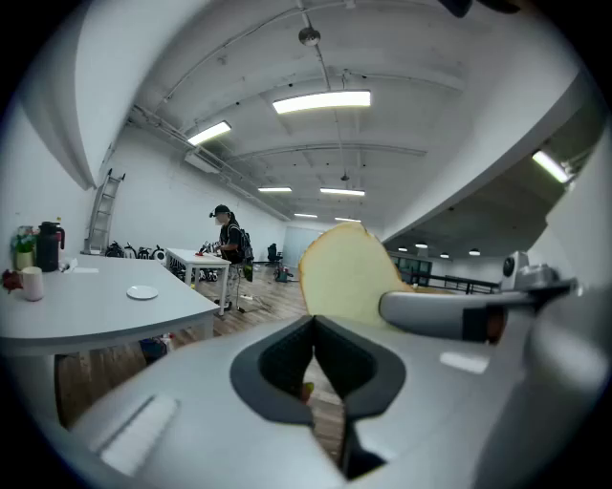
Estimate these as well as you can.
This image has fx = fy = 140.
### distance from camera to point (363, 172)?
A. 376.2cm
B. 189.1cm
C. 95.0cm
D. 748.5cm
A. 376.2cm

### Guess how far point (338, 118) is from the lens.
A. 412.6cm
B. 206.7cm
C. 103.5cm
B. 206.7cm

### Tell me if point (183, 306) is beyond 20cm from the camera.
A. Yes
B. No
A. Yes

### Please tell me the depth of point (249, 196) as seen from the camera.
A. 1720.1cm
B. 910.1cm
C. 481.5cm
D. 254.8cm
C. 481.5cm

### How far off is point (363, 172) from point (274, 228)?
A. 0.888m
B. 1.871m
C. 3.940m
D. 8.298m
C. 3.940m

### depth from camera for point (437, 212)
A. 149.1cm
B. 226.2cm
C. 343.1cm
B. 226.2cm

